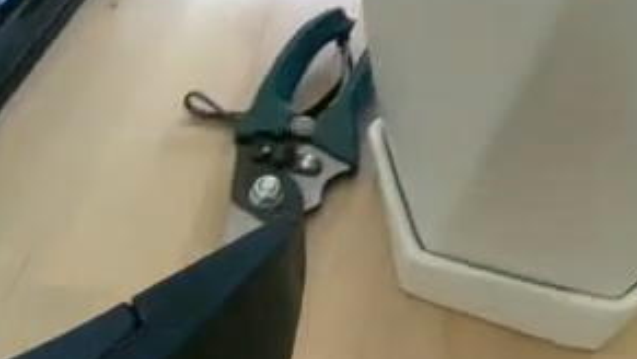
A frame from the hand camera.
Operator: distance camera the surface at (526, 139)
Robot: The z-distance from the camera to the surface at (526, 139) is 170 mm.
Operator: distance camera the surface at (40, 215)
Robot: The z-distance from the camera to the surface at (40, 215) is 282 mm.
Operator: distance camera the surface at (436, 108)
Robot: The z-distance from the camera to the surface at (436, 108) is 192 mm.
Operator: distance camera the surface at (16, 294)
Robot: The z-distance from the camera to the surface at (16, 294) is 256 mm.
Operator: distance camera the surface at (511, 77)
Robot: The z-distance from the camera to the surface at (511, 77) is 157 mm.
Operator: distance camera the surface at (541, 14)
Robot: The z-distance from the camera to the surface at (541, 14) is 140 mm.
